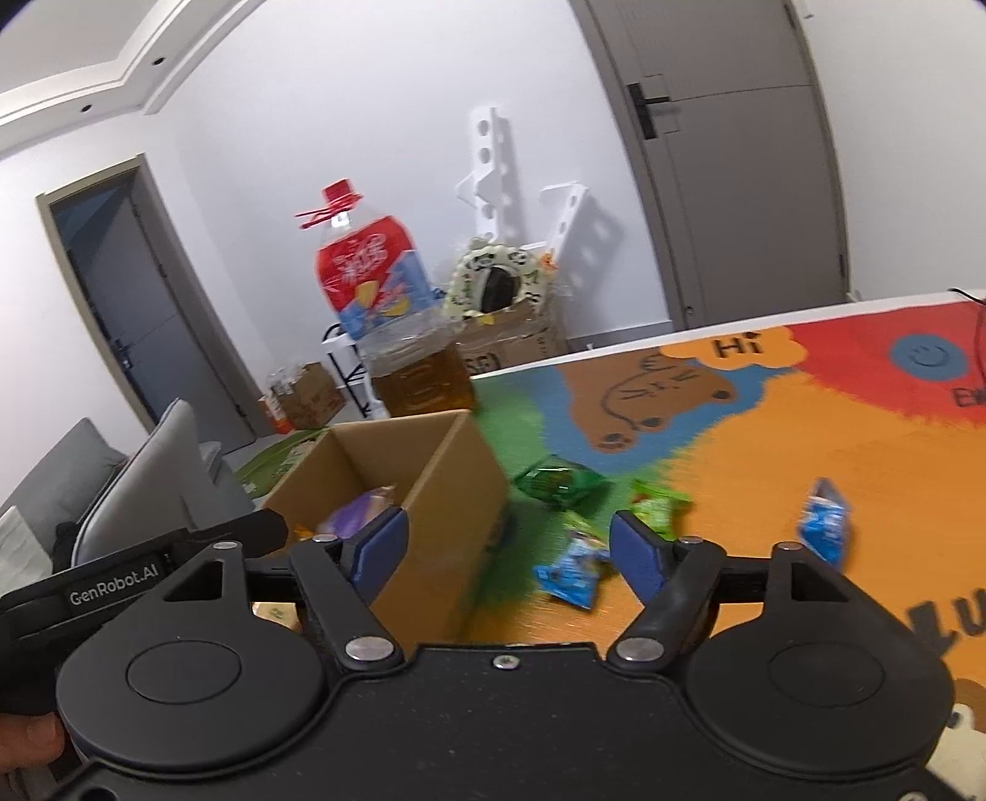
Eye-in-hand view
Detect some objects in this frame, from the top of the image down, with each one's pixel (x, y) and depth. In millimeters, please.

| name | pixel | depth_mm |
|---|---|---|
| grey door | [728, 123] | 1338 |
| white plastic bracket | [482, 190] | 1620 |
| white plastic bracket | [564, 202] | 1620 |
| large plastic oil bottle | [370, 269] | 424 |
| cardboard box | [517, 334] | 1729 |
| grey door | [172, 350] | 2337 |
| cardboard box | [314, 398] | 2447 |
| dark green snack packet | [559, 482] | 332 |
| grey chair | [167, 486] | 447 |
| cardboard box | [452, 488] | 282 |
| bright green snack packet | [655, 505] | 279 |
| purple snack packet | [346, 522] | 311 |
| blue snack packet | [823, 527] | 207 |
| blue snack packet | [574, 578] | 265 |

